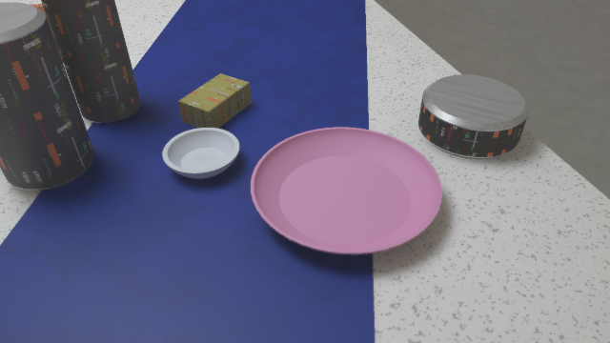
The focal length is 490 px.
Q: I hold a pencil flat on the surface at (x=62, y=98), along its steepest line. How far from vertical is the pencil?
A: 0 deg
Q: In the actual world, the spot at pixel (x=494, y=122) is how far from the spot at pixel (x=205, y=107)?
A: 23 centimetres
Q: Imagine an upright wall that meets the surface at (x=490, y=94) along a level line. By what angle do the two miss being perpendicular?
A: 0 deg
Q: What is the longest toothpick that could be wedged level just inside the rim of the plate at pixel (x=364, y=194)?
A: 13 centimetres
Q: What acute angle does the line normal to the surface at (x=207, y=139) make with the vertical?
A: 52 deg
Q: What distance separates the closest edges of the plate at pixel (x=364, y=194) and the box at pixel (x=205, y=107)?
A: 7 centimetres
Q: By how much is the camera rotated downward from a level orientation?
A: 40 deg
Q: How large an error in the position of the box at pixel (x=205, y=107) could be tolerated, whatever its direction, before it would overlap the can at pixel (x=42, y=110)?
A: 8 centimetres
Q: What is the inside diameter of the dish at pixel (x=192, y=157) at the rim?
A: 5 centimetres
